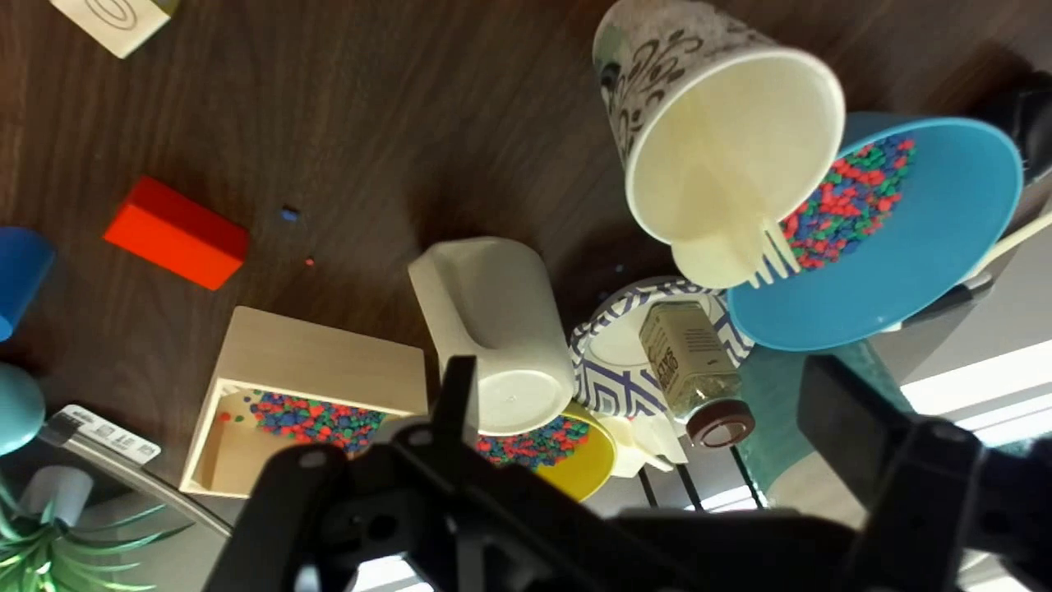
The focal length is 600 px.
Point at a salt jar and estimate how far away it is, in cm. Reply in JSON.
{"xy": [690, 353], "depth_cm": 42.6}
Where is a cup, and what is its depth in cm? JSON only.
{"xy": [648, 78], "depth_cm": 24.2}
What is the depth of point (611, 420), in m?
0.533
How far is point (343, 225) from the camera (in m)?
0.377
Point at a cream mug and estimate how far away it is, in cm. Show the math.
Position in the image: (501, 321)
Endpoints: (467, 239), (526, 432)
Apparent span = sqrt((526 - 467)**2 + (432 - 239)**2) = 202 px
Physical span ~ 12.7 cm
Depth = focal length * physical span / apparent span = 600 * 12.7 / 202 = 37.7 cm
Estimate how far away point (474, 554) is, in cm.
9.6
